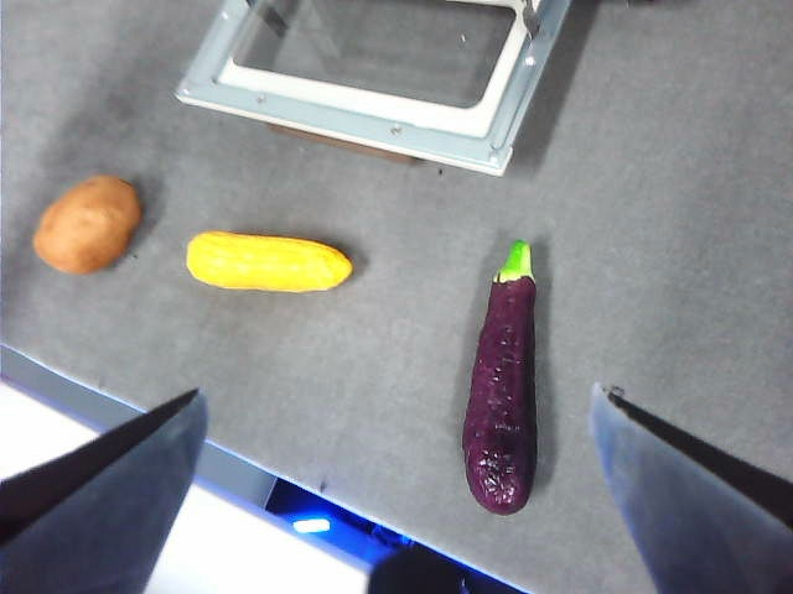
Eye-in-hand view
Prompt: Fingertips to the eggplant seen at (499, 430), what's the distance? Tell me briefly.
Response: Right now, the eggplant seen at (499, 430) is 21.7 cm from the gripper tips.

